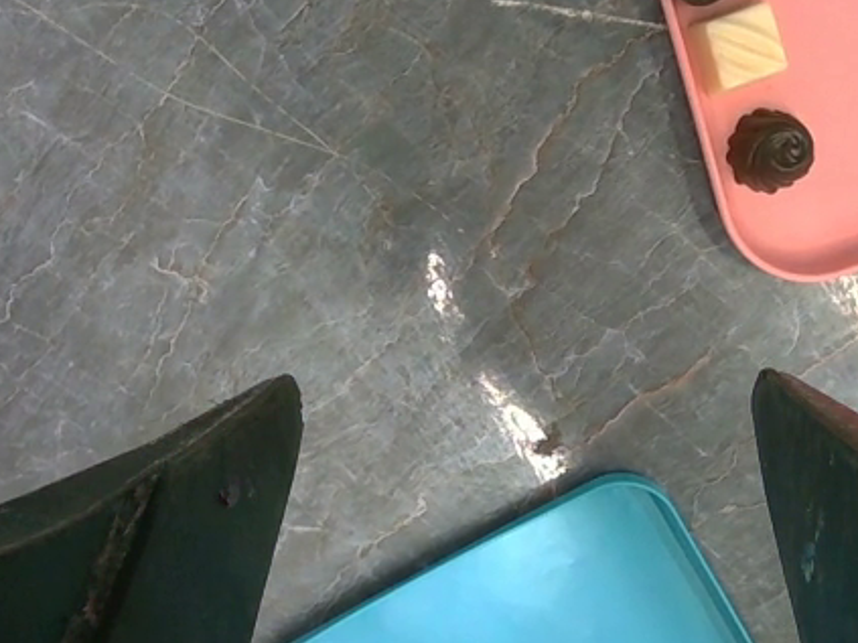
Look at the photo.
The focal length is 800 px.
Which border of the frame, right or left, lies furthest from the dark ridged swirl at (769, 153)?
[A] left
[B] right
=> A
If y increases upward from the bottom of the image, is the y of the cream cube at (737, 45) minus the y of the dark ridged swirl positive or negative?
[A] negative
[B] positive
=> B
If you guide a person sharing the camera's view toward the cream cube at (737, 45) by clock directions, with 12 straight ahead, is it closer to 3 o'clock or 9 o'clock?
[A] 3 o'clock
[B] 9 o'clock
=> A
